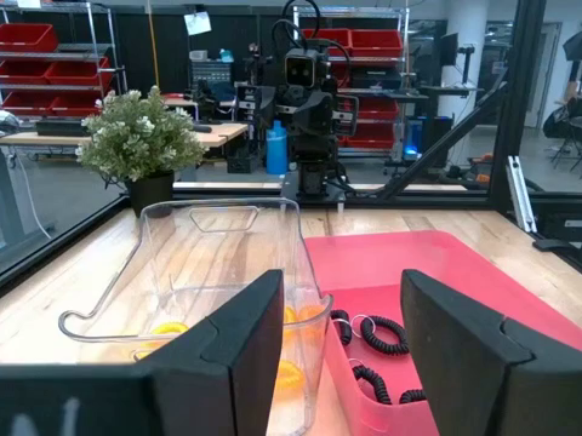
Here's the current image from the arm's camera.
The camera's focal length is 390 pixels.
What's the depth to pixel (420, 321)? roughly 90 millimetres
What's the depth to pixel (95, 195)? roughly 3175 millimetres
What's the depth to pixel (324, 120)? roughly 563 millimetres
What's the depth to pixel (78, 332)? roughly 407 millimetres
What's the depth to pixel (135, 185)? roughly 679 millimetres
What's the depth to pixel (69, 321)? roughly 426 millimetres
